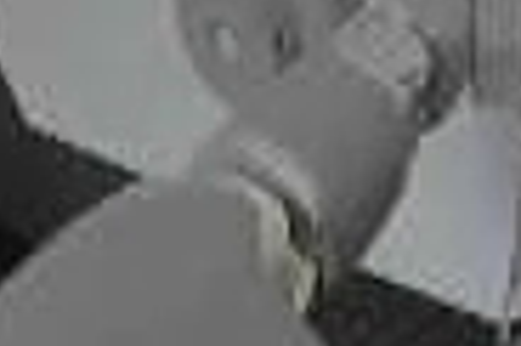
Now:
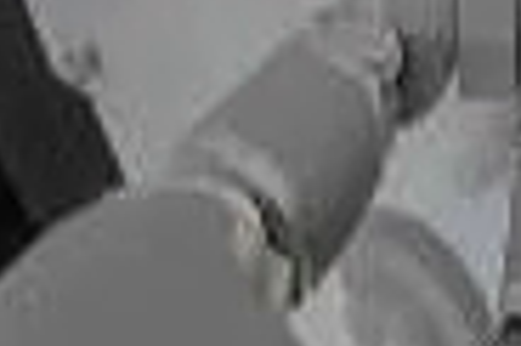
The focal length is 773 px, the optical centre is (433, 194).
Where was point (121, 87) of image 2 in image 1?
out of view
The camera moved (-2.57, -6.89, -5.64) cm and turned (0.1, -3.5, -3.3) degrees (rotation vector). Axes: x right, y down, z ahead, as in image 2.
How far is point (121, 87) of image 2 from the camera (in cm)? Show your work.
Match in image 1: out of view, so can't triangulate
Estimated depth: about 30.8 cm
